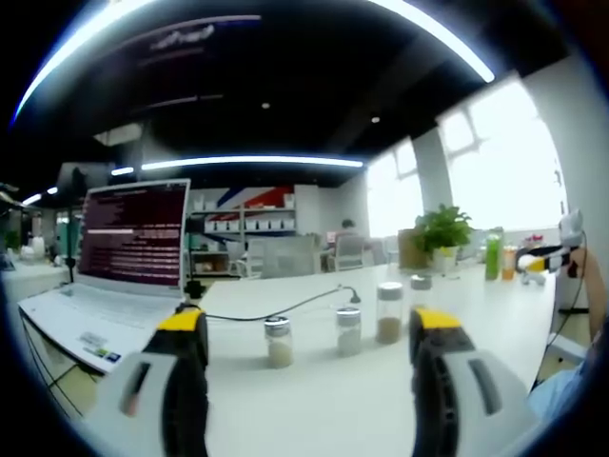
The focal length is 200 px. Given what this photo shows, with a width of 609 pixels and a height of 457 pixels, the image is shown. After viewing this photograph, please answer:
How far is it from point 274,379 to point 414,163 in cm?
359.6

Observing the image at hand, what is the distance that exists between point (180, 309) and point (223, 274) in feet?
15.65

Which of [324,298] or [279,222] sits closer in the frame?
[324,298]

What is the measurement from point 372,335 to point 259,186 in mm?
5168

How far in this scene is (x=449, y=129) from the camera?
213.2 cm

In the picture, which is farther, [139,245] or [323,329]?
[323,329]

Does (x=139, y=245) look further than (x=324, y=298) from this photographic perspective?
No

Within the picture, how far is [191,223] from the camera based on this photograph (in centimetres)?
324.2

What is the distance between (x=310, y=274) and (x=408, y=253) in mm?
800

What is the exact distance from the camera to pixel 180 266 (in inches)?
12.40

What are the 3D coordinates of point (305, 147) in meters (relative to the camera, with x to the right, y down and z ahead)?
(-0.078, -1.520, 3.613)

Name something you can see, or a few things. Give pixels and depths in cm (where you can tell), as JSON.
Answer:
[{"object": "white table", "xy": [314, 409]}, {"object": "green drink bottle", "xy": [493, 255]}, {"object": "black cable", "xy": [259, 319]}, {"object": "open laptop", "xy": [124, 257]}, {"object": "potted plant", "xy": [442, 236], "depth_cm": 88.4}]

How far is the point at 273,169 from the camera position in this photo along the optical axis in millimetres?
4812

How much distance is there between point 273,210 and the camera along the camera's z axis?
16.690 ft

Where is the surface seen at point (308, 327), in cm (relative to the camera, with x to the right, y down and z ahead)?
(-0.3, 26.1, 47.2)

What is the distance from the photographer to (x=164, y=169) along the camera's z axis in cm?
354.1

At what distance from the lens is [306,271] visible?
1600 millimetres

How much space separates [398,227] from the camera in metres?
3.51
